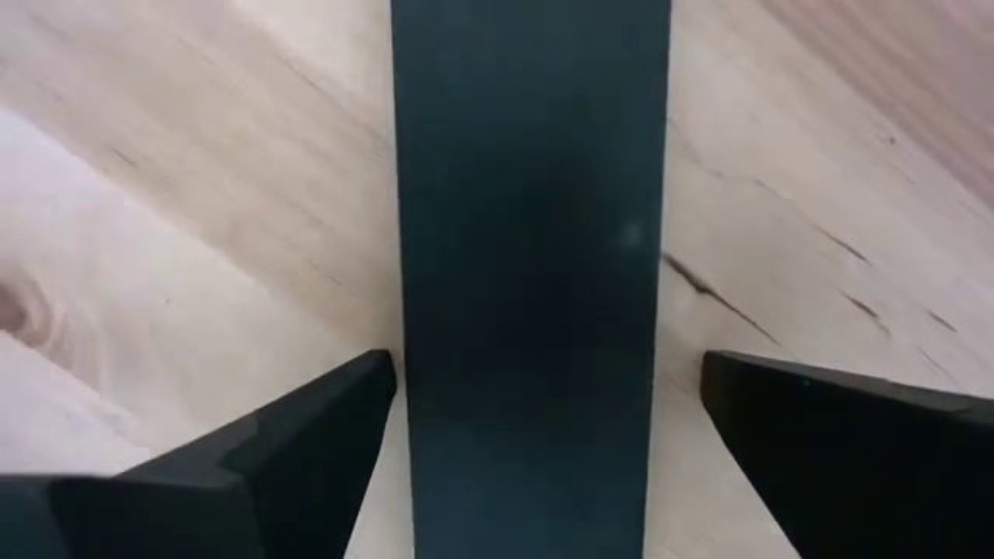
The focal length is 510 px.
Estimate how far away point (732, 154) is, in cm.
8.0
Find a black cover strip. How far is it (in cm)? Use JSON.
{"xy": [530, 76], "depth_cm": 7.8}
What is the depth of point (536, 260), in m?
0.084
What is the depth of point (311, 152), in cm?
8.1
